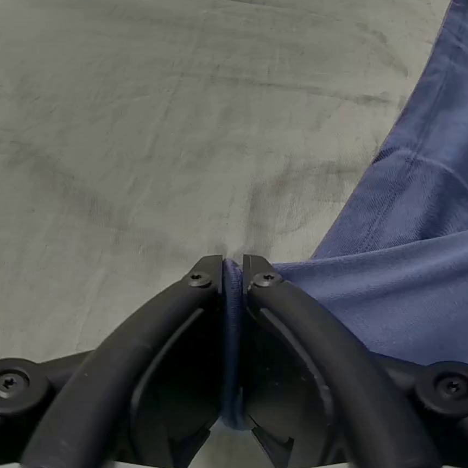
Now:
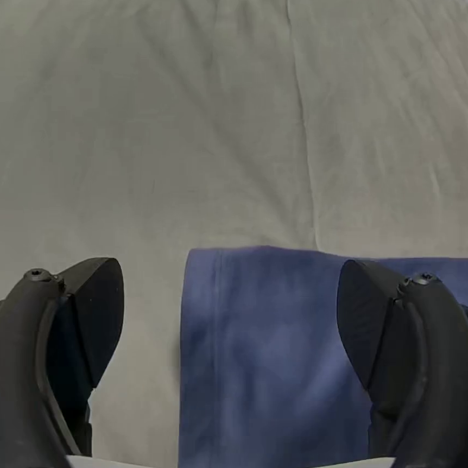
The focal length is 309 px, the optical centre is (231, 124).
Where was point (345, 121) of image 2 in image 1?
out of view
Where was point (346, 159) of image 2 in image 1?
out of view
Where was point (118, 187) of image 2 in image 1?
out of view
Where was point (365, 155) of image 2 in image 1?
out of view
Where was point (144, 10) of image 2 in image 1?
out of view
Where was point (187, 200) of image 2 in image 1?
out of view
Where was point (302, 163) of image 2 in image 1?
out of view
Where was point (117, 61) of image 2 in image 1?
out of view
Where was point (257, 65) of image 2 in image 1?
out of view
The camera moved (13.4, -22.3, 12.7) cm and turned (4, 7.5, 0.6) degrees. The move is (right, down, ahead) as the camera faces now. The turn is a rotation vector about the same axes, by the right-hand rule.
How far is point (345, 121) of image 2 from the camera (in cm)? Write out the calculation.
Match in image 1: out of view, so can't triangulate
Depth ~ 26.6 cm
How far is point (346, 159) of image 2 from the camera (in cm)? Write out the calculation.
Match in image 1: out of view, so can't triangulate
Depth ~ 23.8 cm
